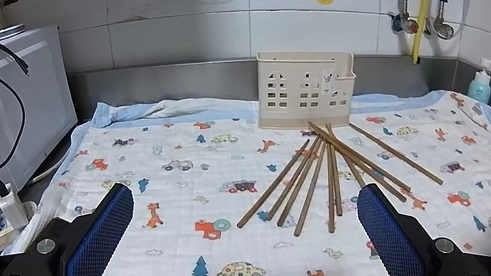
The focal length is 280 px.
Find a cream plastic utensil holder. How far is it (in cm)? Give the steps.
Location: (303, 87)
Edges: (258, 90), (353, 90)
Apparent size = 353 - 258 = 95 px
True size ≈ 19.1 cm
Distance = focal length · true size / apparent size = 280 · 19.1 / 95 = 56.3 cm
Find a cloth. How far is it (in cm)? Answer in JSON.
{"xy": [195, 167], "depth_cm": 45.0}
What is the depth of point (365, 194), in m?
0.104
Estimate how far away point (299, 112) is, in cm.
54.4
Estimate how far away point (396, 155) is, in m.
0.449
